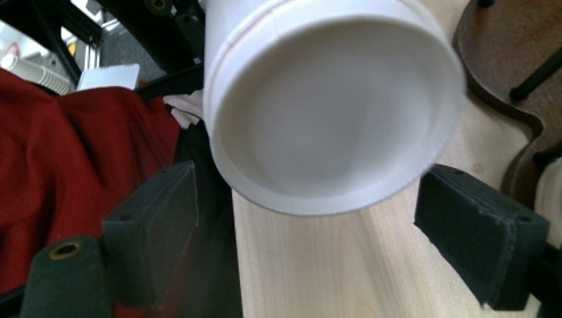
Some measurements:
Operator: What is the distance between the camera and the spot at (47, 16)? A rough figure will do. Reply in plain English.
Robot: Measured from the camera, the spot at (47, 16) is 44 in away.
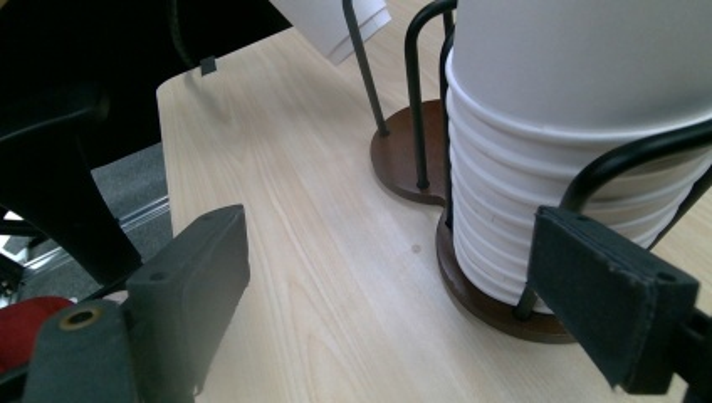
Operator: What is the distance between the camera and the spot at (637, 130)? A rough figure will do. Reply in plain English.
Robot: Measured from the camera, the spot at (637, 130) is 4 in away.
